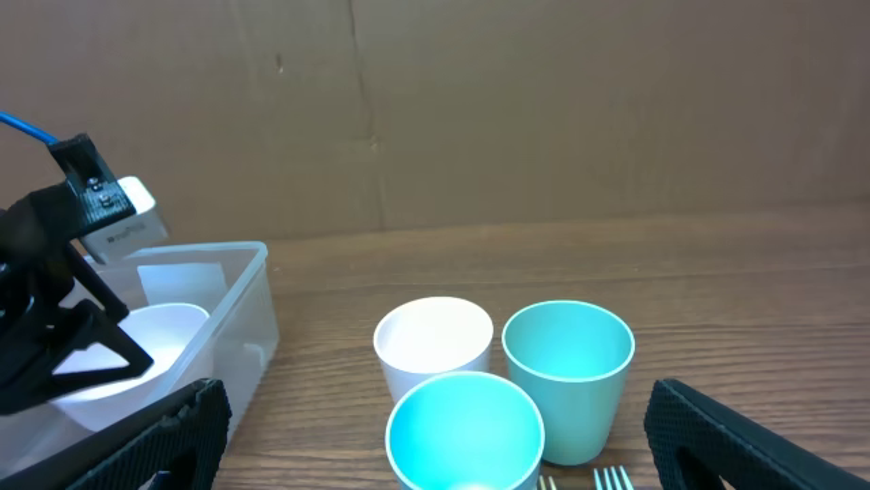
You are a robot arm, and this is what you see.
The blue cup at pixel <466, 423> lies ahead of the gripper tips, along the gripper axis, by 11.5 centimeters.
Measured against the claw, the container at pixel <210, 274> lies left.
From the hand's current position, the blue cup at pixel <466, 423> is to the right.
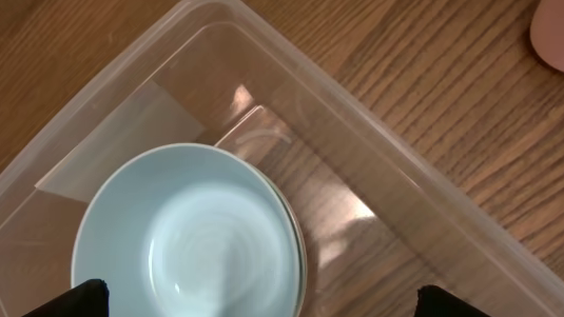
The blue bowl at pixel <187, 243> lies ahead of the gripper tips, along the gripper axis, by 10.1 centimeters.
Measured against the claw, the blue bowl lies left.
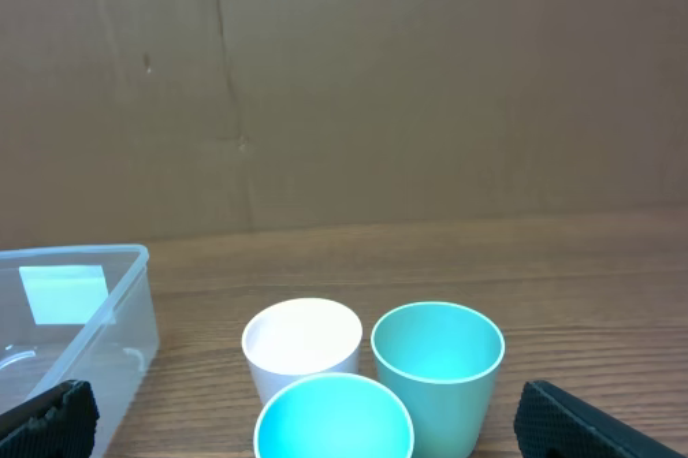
The container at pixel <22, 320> lies ahead of the gripper tips, along the gripper axis, by 28.1 centimeters.
Measured against the claw, the container lies left.
